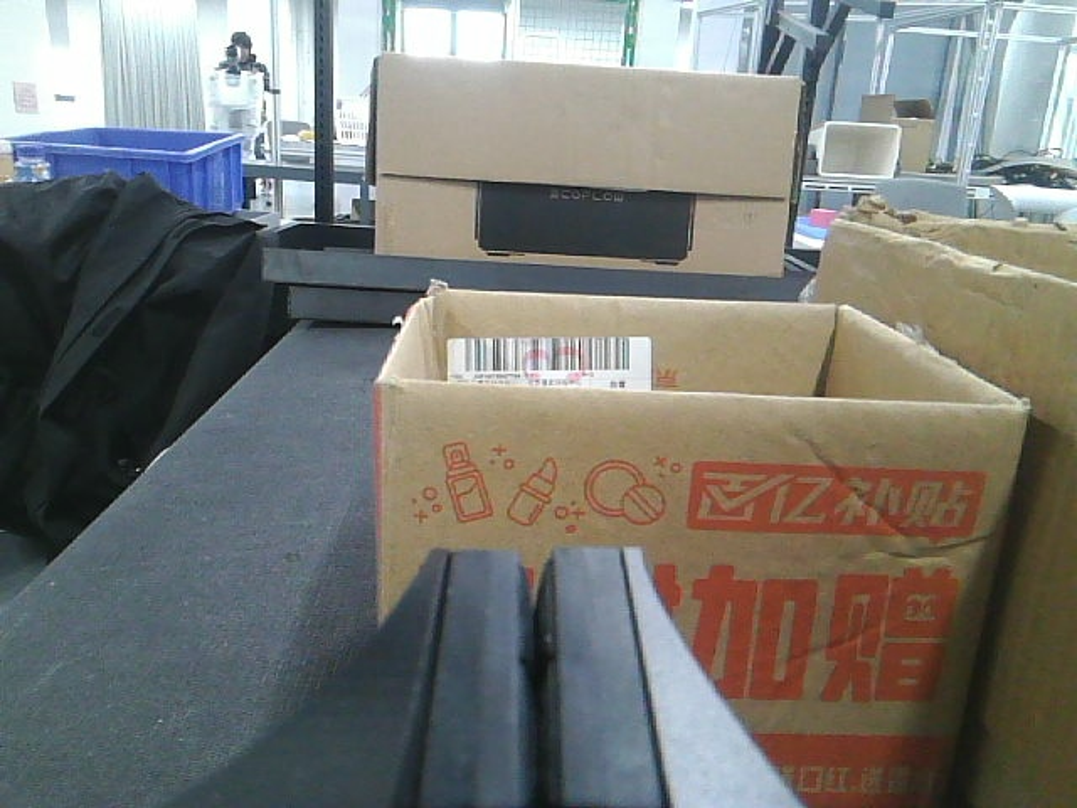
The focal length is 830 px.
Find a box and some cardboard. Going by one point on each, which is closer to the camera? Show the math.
Box: at (810, 472), depth ≈ 24.6 cm
Cardboard: at (997, 315), depth ≈ 27.3 cm
Depths: 24.6 < 27.3
Closer to the camera: box
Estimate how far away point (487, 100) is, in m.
0.889
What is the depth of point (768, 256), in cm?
95.0
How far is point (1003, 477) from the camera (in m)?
0.246
